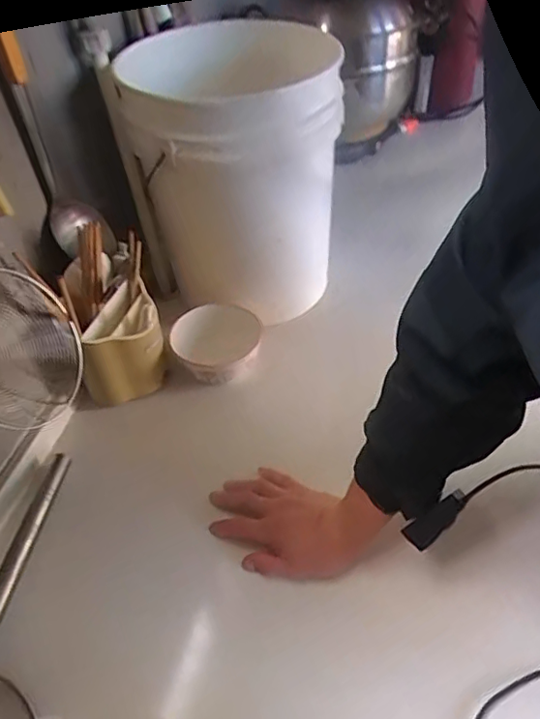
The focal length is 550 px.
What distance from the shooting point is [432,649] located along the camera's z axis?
22.62 inches

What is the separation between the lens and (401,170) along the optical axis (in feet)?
4.332

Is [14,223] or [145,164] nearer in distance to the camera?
[14,223]

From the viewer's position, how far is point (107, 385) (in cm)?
69.9

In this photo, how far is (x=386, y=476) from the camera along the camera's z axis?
52.8cm

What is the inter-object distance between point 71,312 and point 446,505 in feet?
1.468

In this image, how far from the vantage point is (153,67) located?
2.284 feet

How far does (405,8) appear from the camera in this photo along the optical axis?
3.542 ft

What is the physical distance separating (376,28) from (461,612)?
1004 millimetres

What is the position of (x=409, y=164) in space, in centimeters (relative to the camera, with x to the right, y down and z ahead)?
(33.6, -46.8, 133.1)

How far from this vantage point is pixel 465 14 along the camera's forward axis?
52.30 inches

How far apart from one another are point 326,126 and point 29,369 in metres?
0.457

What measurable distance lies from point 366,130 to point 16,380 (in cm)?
81.4

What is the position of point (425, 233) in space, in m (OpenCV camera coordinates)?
(0.392, -0.319, 1.400)

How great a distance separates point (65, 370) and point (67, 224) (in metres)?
0.172

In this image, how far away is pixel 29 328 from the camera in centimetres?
59.6

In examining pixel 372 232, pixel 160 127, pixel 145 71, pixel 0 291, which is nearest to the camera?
pixel 0 291

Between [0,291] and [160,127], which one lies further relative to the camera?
[160,127]

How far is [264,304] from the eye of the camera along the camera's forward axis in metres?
0.822

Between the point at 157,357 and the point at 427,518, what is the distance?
1.255 feet

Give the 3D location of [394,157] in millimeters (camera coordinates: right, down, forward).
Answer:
(290, -472, 1292)

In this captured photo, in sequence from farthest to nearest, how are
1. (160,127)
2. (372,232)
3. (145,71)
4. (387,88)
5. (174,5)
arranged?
(372,232) > (387,88) > (174,5) > (145,71) > (160,127)

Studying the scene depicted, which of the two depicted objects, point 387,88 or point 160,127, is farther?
point 387,88
